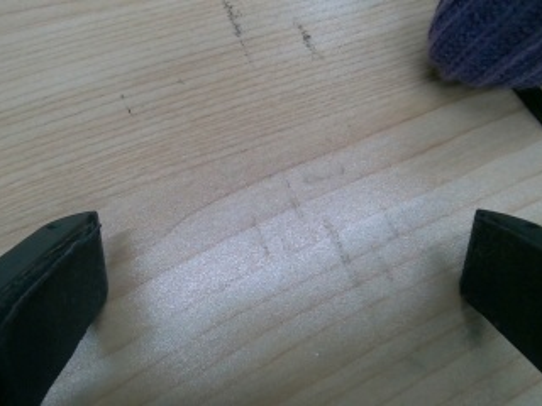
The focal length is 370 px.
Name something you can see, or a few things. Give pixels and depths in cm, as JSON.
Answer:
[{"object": "purple beanie", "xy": [515, 38], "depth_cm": 9.1}]

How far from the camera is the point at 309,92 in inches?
4.60

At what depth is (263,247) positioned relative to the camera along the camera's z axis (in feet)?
0.33

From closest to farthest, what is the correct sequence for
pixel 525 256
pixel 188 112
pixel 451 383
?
pixel 525 256 → pixel 451 383 → pixel 188 112

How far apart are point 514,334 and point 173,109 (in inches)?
4.03

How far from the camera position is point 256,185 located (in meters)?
0.11

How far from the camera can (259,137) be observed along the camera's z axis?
111 millimetres

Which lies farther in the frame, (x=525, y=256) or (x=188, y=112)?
(x=188, y=112)

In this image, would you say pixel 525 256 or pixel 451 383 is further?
pixel 451 383

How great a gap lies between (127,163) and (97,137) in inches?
0.52

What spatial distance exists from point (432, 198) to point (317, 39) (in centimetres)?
6.4

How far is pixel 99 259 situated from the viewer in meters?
0.08

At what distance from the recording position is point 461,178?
0.11 meters

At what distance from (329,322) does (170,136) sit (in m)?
0.07

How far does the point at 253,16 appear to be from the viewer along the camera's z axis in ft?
0.41

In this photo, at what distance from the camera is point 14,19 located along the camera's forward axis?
0.392 ft

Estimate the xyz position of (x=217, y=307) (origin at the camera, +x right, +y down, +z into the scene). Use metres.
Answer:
(-0.014, 0.027, 0.094)

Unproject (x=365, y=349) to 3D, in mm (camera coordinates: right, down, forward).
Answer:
(23, 36, 93)
